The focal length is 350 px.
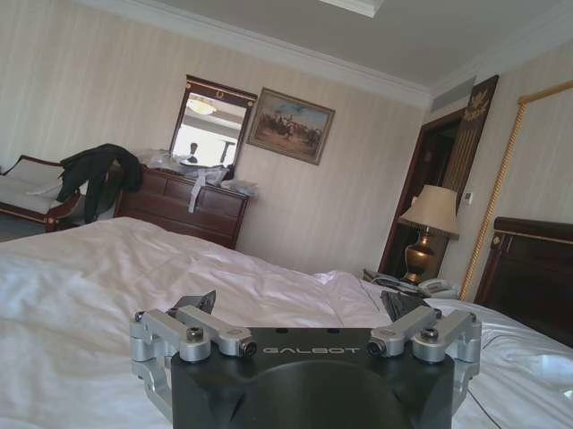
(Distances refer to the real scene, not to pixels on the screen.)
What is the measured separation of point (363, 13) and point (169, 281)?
266.7cm

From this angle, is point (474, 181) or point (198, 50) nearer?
point (474, 181)

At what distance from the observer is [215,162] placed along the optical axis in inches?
145.79

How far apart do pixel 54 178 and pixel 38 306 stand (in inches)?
137.57

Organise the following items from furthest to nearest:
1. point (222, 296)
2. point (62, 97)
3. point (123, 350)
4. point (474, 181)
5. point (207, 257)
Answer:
1. point (62, 97)
2. point (474, 181)
3. point (207, 257)
4. point (222, 296)
5. point (123, 350)

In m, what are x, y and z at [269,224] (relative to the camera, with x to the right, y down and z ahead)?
(-0.134, 0.087, 3.842)

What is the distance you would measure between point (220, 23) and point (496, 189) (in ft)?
10.003

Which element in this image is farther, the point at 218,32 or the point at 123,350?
the point at 218,32

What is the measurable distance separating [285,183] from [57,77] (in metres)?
2.617

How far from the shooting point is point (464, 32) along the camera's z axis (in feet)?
8.656

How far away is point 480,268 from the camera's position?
87.92 inches

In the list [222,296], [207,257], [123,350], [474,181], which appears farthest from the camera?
[474,181]

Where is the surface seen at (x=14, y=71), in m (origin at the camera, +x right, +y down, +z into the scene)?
(-2.759, -1.499, 3.585)

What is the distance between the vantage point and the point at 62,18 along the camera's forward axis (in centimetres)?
357.4

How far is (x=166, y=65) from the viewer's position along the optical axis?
366.2cm

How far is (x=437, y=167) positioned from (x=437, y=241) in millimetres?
1378

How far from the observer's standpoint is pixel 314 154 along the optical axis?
12.461ft

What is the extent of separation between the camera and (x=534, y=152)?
2052 millimetres

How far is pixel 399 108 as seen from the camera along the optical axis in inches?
150.21

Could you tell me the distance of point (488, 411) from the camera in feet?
2.138

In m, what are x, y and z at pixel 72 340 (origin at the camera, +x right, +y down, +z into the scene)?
(-0.372, 0.220, 0.618)

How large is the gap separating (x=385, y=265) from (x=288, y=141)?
5.629ft

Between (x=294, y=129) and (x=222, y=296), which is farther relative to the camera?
(x=294, y=129)
